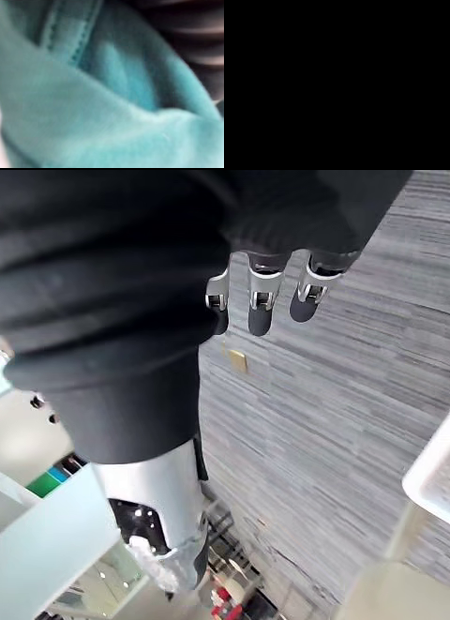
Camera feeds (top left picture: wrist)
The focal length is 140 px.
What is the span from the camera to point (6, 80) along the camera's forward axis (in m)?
0.049

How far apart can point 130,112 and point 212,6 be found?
5.3cm

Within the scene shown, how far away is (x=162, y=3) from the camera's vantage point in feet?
0.200

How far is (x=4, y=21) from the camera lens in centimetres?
4.7

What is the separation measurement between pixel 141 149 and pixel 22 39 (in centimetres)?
5.4

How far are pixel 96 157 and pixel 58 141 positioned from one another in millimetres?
13

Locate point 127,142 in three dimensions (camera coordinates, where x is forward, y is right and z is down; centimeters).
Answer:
(4.9, 0.5, 2.1)

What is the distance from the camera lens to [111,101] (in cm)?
4.5

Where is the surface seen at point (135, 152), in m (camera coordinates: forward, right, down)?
(0.049, 0.008, 0.024)

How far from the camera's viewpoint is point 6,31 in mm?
46

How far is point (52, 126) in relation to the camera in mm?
44

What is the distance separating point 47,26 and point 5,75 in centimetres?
2.2

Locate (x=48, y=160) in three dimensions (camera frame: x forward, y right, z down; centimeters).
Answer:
(4.3, -1.9, 2.3)

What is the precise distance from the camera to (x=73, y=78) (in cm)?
4.6

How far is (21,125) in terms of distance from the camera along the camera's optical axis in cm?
4.7

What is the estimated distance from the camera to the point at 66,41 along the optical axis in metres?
0.052

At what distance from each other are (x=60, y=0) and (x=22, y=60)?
25 mm

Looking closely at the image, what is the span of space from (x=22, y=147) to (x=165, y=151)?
4.8 cm
